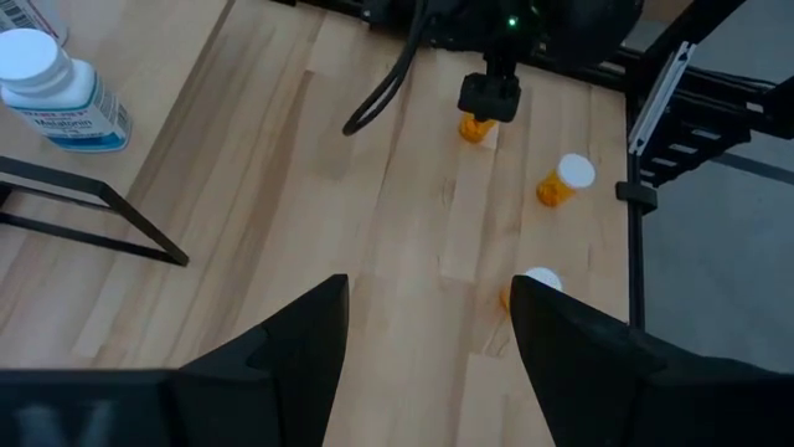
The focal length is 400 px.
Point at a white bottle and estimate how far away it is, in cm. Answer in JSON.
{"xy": [56, 93], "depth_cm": 25.2}
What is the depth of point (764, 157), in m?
1.81
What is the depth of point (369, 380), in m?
0.42
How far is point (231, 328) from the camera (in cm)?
41.9
